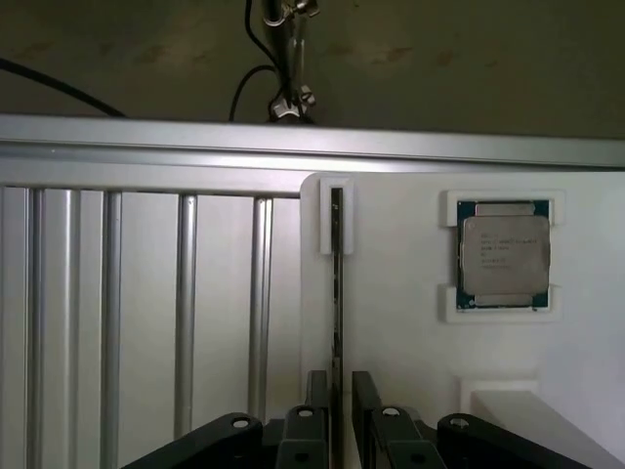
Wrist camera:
Query: I need the width of the processor chip. A rough figure will do.
Result: Around 43 mm, I'd say.
Query: Please tell me the depth of the processor chip as seen from the camera. A rough figure will do.
Result: 181 mm from the camera.
